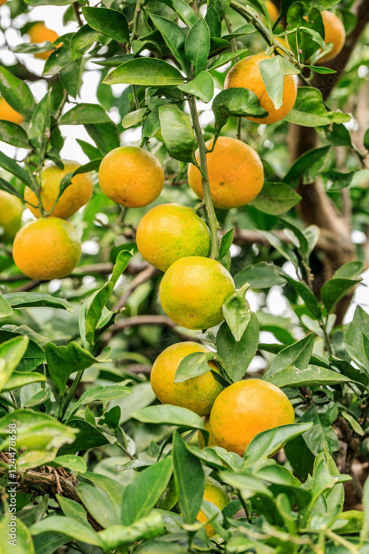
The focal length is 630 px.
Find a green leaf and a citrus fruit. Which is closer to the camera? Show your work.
Green leaf: pixel (187, 479), depth ≈ 45.3 cm
Citrus fruit: pixel (248, 413), depth ≈ 51.2 cm
Depths: 45.3 < 51.2
Closer to the camera: green leaf
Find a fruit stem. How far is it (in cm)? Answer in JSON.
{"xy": [205, 178], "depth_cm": 60.5}
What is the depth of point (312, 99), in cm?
67.6
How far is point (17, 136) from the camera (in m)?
0.749
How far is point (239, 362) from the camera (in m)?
0.579
